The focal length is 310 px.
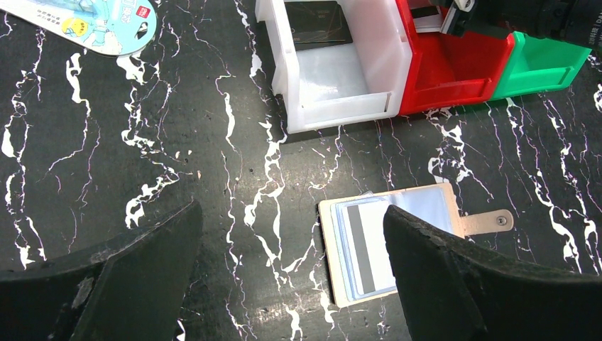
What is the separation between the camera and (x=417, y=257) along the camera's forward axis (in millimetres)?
108

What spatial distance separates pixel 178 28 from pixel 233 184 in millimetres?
180

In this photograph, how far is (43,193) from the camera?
0.889 feet

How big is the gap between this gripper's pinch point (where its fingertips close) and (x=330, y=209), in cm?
16.8

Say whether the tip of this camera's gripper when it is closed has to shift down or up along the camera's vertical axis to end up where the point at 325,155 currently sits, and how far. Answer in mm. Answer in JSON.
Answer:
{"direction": "up", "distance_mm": 37}

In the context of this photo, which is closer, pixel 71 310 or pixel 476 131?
pixel 71 310

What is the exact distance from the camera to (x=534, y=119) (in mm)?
397

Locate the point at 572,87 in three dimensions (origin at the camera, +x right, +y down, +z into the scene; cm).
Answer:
(38.5, -12.0, 42.2)

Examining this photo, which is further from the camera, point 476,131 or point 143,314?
point 476,131

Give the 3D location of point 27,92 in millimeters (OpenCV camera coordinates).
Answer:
(-252, -76, 284)

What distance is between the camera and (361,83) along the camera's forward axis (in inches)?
13.89

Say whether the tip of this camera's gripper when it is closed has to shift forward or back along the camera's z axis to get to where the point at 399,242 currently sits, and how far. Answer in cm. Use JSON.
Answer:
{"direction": "back", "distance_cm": 2.3}

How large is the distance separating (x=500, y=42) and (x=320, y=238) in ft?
0.90

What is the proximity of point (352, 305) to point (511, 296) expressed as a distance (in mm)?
266

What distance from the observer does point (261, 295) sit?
0.951 ft

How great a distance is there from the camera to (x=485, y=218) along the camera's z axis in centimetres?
35.0

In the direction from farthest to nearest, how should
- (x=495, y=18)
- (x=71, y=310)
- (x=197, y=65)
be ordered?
1. (x=197, y=65)
2. (x=495, y=18)
3. (x=71, y=310)

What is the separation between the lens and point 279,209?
309mm

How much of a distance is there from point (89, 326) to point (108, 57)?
0.32 m

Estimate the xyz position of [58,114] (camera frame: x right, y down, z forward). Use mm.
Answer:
(-224, -55, 286)

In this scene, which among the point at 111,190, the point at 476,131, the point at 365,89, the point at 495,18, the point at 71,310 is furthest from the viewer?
the point at 476,131

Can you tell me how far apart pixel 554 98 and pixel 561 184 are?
11.9cm

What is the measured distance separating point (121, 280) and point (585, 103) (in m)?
0.57

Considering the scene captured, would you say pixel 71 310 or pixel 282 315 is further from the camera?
pixel 282 315

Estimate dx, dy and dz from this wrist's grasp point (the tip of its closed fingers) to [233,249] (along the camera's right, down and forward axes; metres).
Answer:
(-0.057, 0.055, 0.144)

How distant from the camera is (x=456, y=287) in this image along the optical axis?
0.268 feet

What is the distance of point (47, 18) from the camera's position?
0.981 feet
